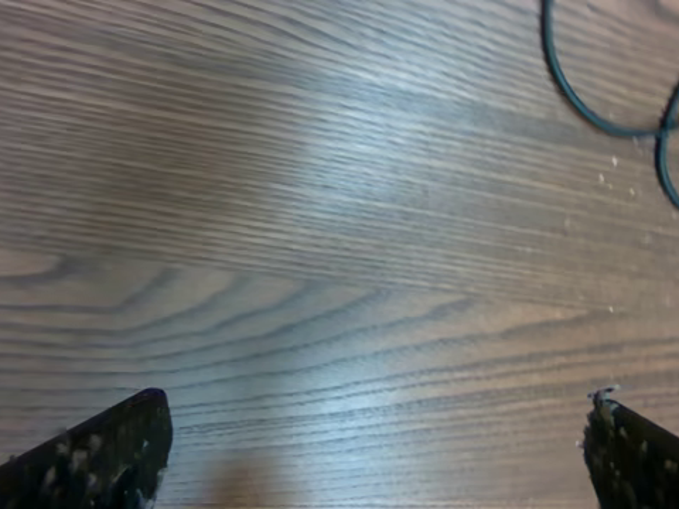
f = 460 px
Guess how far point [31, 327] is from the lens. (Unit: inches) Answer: 8.1 in or so.
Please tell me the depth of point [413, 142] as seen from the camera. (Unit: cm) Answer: Roughly 20.4 cm from the viewpoint.
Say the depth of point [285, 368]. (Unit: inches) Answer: The camera is 8.8 in from point [285, 368].
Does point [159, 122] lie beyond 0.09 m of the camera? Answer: yep
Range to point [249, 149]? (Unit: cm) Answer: It's about 19.7 cm away.
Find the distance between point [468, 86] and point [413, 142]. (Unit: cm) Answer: approx 3.5 cm
